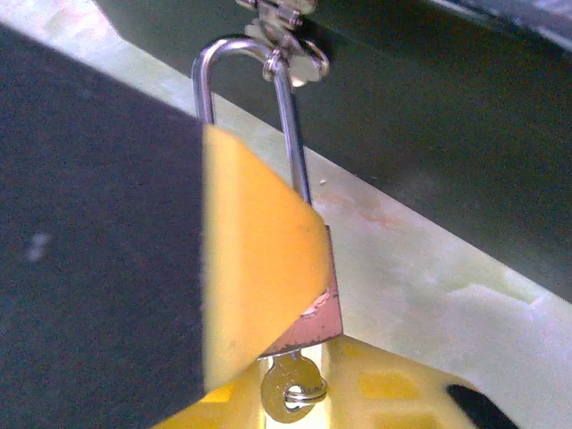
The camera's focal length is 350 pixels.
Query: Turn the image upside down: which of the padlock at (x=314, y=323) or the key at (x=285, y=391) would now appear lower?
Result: the padlock
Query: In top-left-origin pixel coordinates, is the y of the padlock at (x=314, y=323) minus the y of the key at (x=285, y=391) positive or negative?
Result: negative
